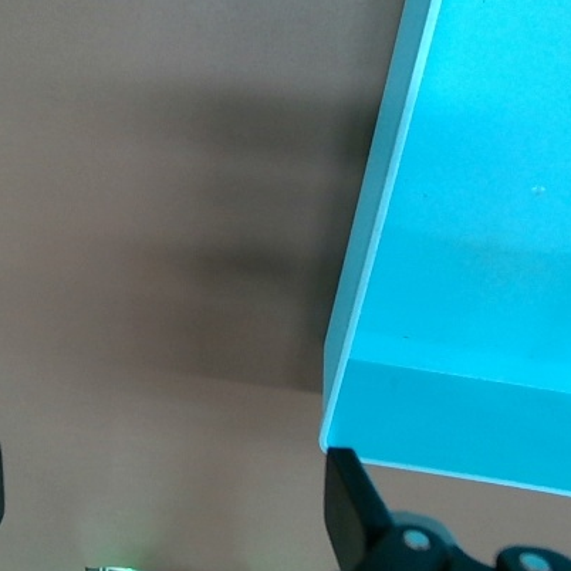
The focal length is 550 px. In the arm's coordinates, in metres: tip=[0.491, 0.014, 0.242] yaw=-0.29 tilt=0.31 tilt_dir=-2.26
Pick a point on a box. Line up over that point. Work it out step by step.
Box: pixel (490, 344)
Spot straight below the gripper: (228, 210)
Gap right in the picture ≈ 0.195 m
Gap up in the picture ≈ -0.098 m
Picture right, in the arm's axes = (cos(yaw), sin(yaw)) = (cos(-0.29), sin(-0.29)) = (0.958, -0.286)
Picture up, in the arm's axes = (-sin(yaw), cos(yaw)) = (0.286, 0.958)
Move = gap right × picture right + gap up × picture up = 0.195 × (0.958, -0.286) + (-0.098) × (0.286, 0.958) = (0.159, -0.150) m
Target = tip + move = (0.491, 0.014) + (0.159, -0.150) = (0.650, -0.136) m
Distance to move = √(0.159² + (-0.150)²) = 0.219 m
Lined up to begin with (within 0.02 m)? 0.219 ≥ 0.02, so no
